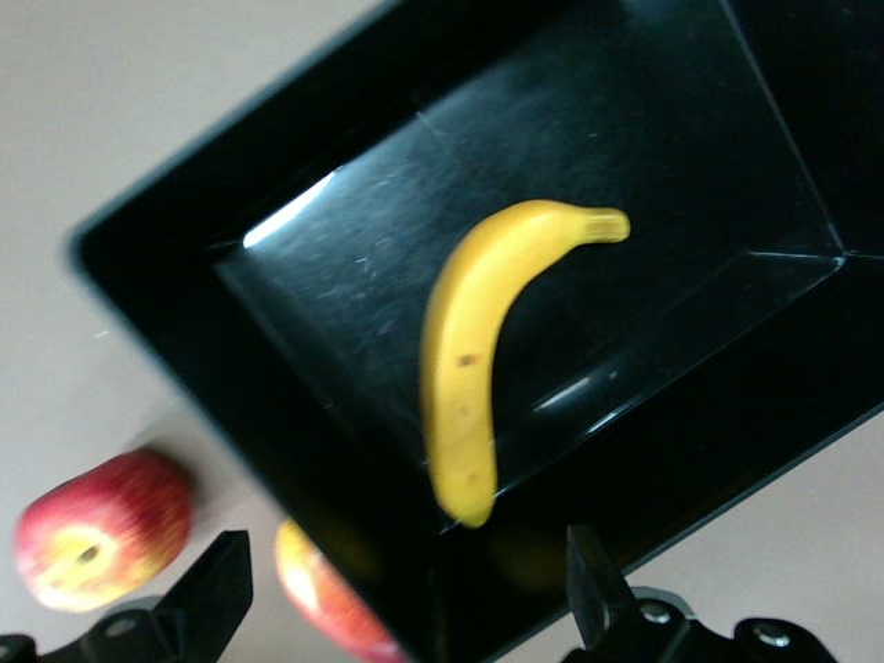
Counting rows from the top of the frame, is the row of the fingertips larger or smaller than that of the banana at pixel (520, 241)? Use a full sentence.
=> The row number is larger for the fingertips.
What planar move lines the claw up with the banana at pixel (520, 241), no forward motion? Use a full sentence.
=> The alignment correction needed for the banana in the tool frame is 4.7 cm right and 10.1 cm up.
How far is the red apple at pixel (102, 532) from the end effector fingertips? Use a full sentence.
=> The gap from the gripper tips to the red apple at pixel (102, 532) is around 18.0 cm.
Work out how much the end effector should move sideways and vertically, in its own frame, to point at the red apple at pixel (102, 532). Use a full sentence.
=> The in-plane displacement from the gripper axis to the red apple at pixel (102, 532) amounts to 15.4 cm left and 3.9 cm down.
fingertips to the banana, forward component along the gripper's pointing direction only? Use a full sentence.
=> The forward offset of the banana from the gripper's fingertips along the tool axis is 11.0 cm.
